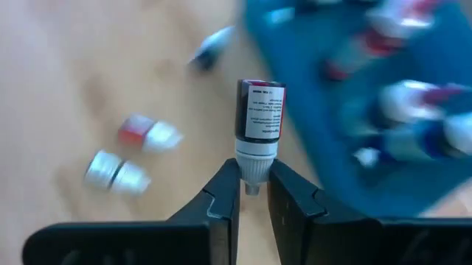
Input: Width of the bottle at pixel (261,94) please. Measure in centimeters.
Output: 1.6 cm
Input: what is distance of the white cap at pixel (256,154) to the camera
A. 9.0 cm B. 5.0 cm
Output: A
Input: distance from the white cap at pixel (256,154) to the bottle at pixel (261,94)?
A. 10.7 cm B. 2.2 cm C. 4.9 cm D. 23.4 cm
Output: B
